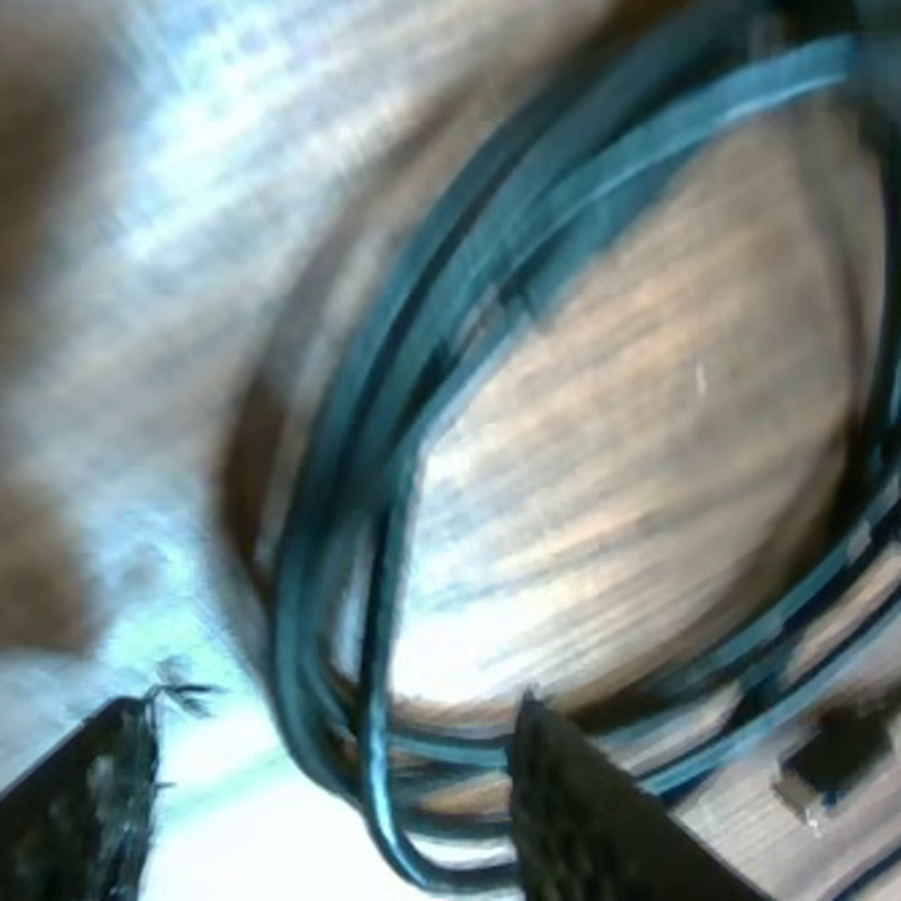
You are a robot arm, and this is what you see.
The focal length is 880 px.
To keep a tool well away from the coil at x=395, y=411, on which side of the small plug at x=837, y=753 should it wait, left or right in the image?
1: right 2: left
1
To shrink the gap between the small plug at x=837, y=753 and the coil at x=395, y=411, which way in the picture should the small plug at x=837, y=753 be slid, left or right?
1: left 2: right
1
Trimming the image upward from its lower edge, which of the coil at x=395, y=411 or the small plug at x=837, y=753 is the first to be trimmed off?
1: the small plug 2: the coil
1
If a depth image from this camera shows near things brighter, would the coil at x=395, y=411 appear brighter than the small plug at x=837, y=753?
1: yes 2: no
1
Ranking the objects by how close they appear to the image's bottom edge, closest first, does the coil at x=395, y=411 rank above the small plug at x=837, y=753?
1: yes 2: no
2
